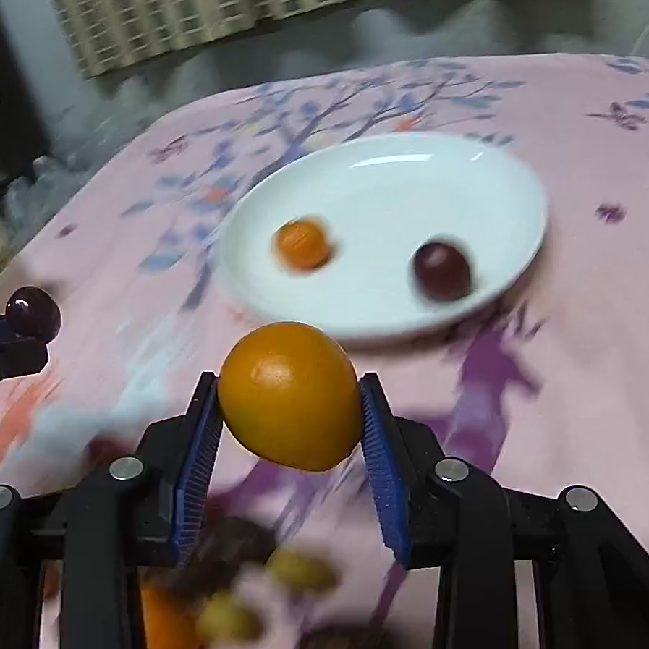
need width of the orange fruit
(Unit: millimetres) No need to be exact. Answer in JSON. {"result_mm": 34}
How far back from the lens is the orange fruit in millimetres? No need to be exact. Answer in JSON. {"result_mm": 98}
